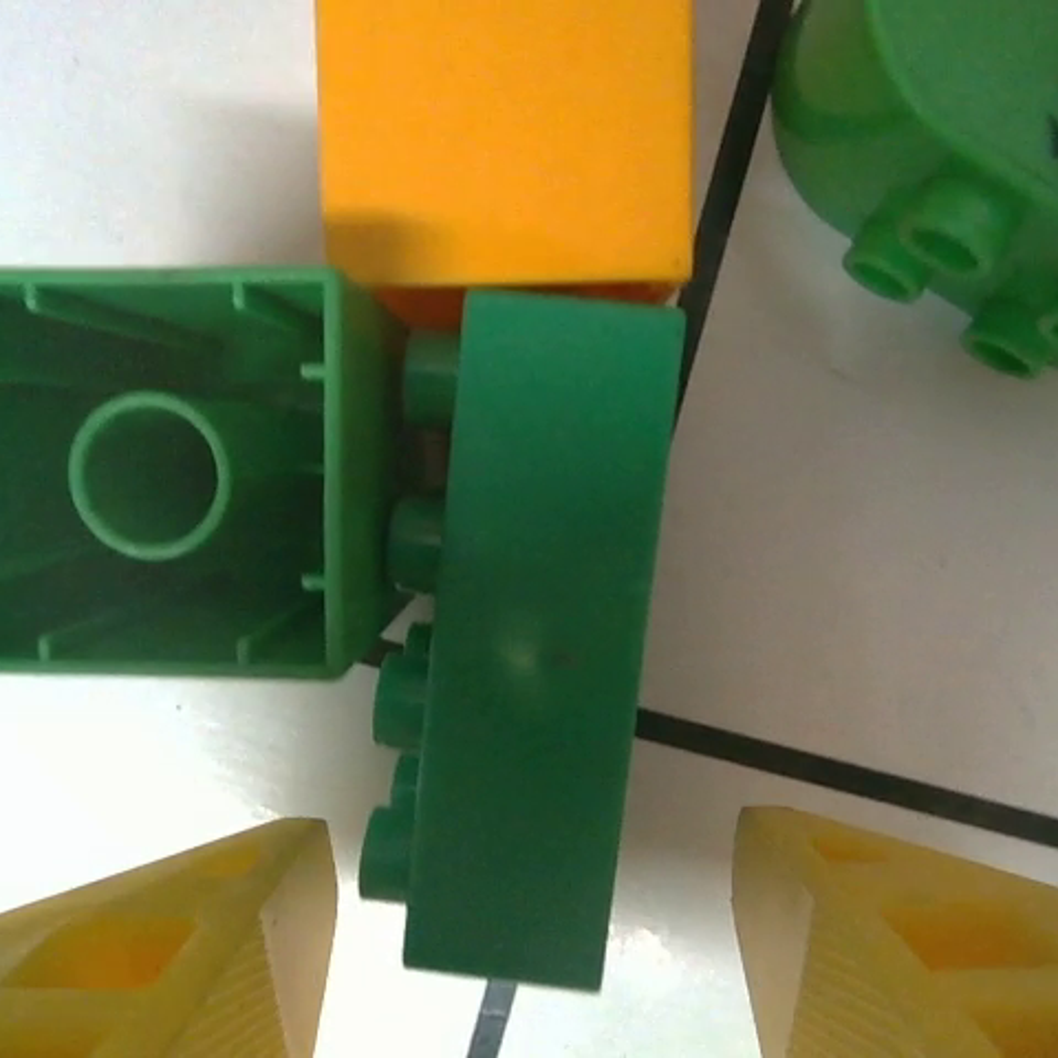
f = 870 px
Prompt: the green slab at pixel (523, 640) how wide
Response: Roughly 1.9 cm.

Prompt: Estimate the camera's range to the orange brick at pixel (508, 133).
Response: Around 7.2 cm.

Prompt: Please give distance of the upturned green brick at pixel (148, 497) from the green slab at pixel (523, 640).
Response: I get 3.4 cm.

